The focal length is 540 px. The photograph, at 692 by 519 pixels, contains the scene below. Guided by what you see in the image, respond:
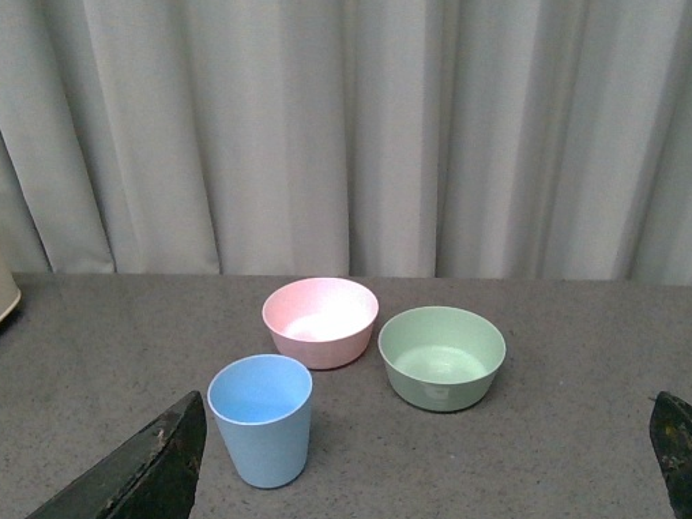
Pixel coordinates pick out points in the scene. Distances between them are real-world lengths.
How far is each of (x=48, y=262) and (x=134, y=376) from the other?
0.948ft

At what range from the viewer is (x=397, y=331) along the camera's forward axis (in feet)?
1.760

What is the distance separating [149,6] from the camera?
558 mm

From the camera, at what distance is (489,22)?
1.927ft

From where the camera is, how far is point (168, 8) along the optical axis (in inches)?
22.40

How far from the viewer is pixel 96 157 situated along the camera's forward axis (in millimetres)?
669

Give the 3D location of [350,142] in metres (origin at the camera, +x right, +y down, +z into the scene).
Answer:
(0.006, -0.140, 0.661)

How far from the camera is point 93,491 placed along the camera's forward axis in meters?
0.072

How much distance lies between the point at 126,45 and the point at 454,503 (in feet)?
1.743

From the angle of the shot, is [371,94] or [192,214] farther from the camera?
[192,214]

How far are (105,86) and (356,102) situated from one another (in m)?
0.269

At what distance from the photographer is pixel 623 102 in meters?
0.600

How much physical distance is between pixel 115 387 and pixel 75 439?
6.9cm

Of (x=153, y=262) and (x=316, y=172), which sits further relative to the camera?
(x=153, y=262)

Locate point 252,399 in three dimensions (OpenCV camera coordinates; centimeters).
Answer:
(-7.4, 11.3, 43.3)

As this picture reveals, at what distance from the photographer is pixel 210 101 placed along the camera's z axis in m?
0.627

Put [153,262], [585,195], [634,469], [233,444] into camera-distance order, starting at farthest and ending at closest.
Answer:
[153,262], [585,195], [634,469], [233,444]

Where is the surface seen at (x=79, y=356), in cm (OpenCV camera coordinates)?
(-28.1, 10.3, 58.0)

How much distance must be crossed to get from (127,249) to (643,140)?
0.650 m

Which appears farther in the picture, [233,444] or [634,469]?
[634,469]

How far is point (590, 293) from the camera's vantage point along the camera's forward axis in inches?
26.23

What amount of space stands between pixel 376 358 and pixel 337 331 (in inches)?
2.55

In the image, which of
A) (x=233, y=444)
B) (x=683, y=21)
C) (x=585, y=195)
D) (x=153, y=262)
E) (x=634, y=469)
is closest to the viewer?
(x=233, y=444)
